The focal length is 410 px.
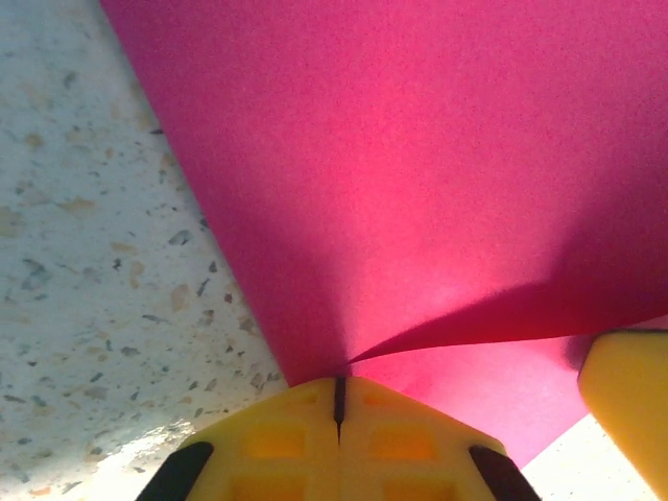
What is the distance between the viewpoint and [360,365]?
92 mm

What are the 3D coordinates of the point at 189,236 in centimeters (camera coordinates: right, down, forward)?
(-2.4, -0.2, 6.6)

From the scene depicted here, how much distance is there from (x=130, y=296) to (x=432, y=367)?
0.070 metres

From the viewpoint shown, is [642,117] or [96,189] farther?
[642,117]

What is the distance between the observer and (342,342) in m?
0.087

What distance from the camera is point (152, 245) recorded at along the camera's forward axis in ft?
0.212

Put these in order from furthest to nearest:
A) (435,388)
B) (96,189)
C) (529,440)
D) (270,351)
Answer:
1. (529,440)
2. (435,388)
3. (270,351)
4. (96,189)

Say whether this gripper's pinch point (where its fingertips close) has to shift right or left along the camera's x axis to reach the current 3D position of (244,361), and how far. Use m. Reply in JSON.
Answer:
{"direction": "left", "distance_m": 0.019}

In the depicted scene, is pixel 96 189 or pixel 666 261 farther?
pixel 666 261

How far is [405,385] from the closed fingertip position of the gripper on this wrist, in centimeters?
1.8

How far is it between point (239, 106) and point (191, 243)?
23 mm

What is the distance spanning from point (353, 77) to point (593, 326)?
0.091 metres

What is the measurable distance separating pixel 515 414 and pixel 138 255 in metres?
0.113

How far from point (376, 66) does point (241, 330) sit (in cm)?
5.2

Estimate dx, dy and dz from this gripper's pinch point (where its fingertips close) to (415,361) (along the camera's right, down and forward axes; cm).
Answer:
(1.8, -0.8, 0.4)

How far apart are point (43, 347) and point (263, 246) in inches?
1.53

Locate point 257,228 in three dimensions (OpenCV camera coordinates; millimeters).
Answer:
(-13, -4, 69)

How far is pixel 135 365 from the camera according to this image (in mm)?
72

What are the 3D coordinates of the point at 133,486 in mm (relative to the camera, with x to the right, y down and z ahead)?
(-42, 49, 84)

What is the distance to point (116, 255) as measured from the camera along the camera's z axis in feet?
0.208

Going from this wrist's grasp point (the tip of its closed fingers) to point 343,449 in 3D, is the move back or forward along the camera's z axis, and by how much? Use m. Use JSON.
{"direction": "back", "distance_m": 0.032}

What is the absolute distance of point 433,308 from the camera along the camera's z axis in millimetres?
91

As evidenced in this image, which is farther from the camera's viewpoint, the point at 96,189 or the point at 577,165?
the point at 577,165

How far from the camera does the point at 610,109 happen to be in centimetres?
8.5

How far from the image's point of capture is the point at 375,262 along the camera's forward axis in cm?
8.1

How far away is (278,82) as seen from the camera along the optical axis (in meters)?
0.061

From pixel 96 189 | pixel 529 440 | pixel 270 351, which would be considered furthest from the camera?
pixel 529 440
